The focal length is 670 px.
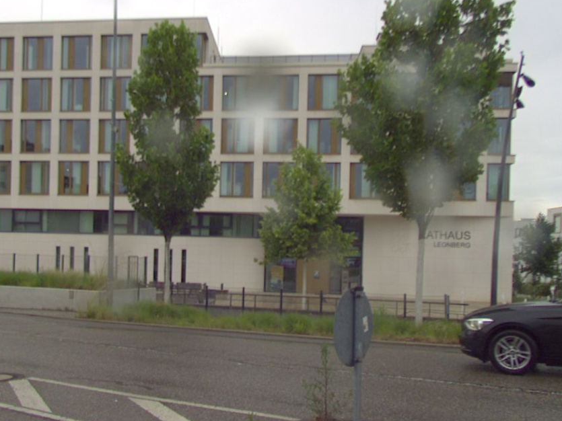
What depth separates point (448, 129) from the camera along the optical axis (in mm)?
14749

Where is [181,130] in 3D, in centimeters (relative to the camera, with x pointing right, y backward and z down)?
(-279, -1867, -218)

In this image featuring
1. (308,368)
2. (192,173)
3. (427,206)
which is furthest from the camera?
(192,173)

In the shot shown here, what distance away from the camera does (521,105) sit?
75.4 feet

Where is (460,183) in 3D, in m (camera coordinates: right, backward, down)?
(3.85, -15.38, -0.55)

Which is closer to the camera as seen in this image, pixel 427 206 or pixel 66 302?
pixel 427 206

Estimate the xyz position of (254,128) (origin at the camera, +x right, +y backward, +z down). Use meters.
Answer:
(-2.08, -51.84, -6.09)

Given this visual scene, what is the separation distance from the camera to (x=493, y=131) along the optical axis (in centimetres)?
1510

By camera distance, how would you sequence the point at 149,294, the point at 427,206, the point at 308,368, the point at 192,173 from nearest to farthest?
1. the point at 308,368
2. the point at 427,206
3. the point at 192,173
4. the point at 149,294

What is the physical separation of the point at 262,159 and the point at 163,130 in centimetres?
3415

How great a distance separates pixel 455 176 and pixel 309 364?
6575 mm

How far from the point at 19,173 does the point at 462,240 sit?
113ft

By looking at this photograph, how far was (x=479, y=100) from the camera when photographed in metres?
15.6

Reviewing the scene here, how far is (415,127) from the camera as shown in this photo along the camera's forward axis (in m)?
14.9

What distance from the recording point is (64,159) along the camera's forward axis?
170ft

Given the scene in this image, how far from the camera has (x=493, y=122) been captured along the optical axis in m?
14.9

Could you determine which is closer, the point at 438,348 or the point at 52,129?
the point at 438,348

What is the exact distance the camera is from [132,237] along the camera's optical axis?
51964mm

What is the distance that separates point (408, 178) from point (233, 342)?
17.0ft

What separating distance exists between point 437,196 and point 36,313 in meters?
11.4

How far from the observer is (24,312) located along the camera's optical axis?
62.8 ft

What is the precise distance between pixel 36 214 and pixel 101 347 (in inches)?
1716
